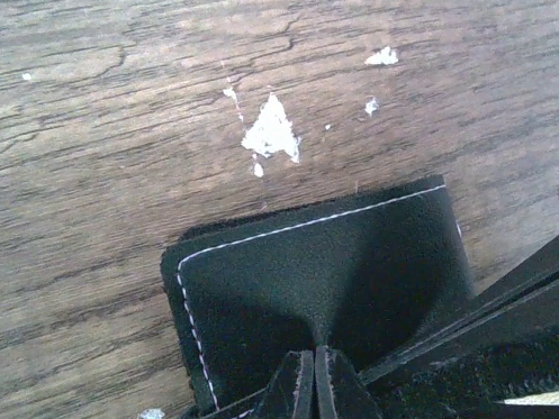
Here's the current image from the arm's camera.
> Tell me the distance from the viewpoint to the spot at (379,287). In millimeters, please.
108mm
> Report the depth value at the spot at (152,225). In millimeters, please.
112mm
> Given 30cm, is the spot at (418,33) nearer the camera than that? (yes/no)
Yes
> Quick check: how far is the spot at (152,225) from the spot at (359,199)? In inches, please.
2.0in
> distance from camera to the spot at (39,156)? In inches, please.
4.3in
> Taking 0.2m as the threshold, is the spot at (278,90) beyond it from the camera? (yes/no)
No
